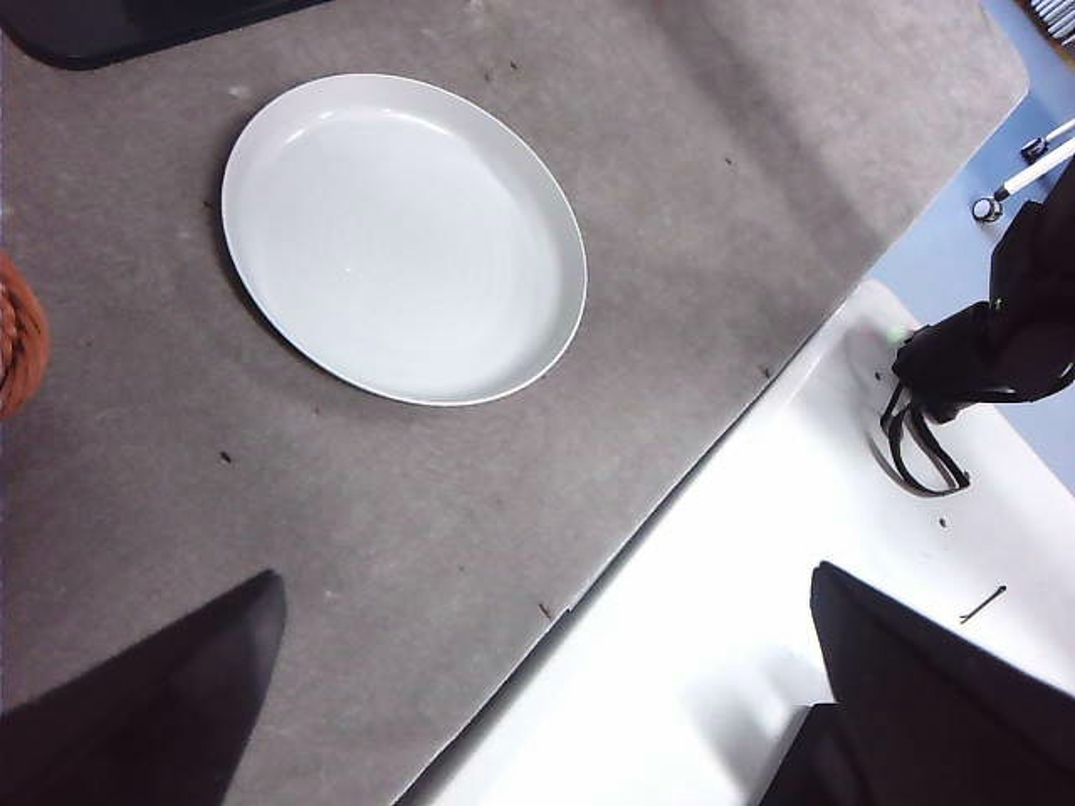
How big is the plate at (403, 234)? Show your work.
True size ≈ 18.7 cm
Opposite edges: (243, 132), (567, 348)
Size in pixels = √((567 − 243)² + (348 − 132)²) = 389 px
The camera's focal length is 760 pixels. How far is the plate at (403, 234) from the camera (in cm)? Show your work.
Distance from the camera = focal length × true size / size in pixels = 760 × 18.7 / 389 = 36.5 cm
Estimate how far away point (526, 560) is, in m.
0.368
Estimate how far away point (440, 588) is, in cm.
34.5
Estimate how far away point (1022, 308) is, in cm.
44.0
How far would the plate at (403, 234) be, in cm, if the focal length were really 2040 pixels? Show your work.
Distance from the camera = focal length × true size / size in pixels = 2040 × 18.7 / 389 = 98.1 cm
